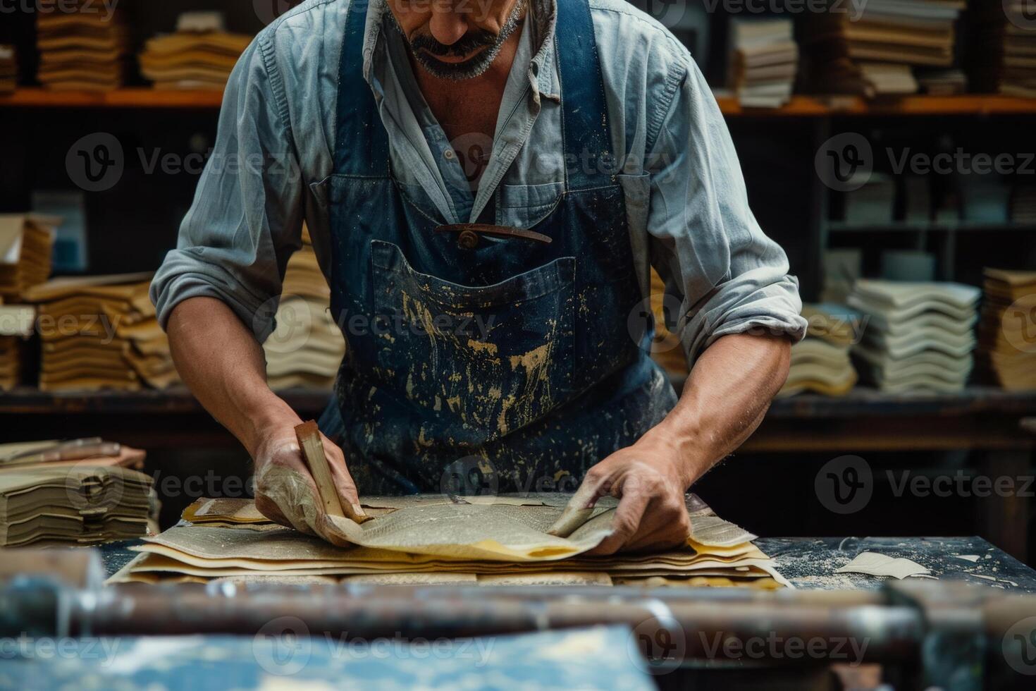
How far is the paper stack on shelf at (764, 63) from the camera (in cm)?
410.9
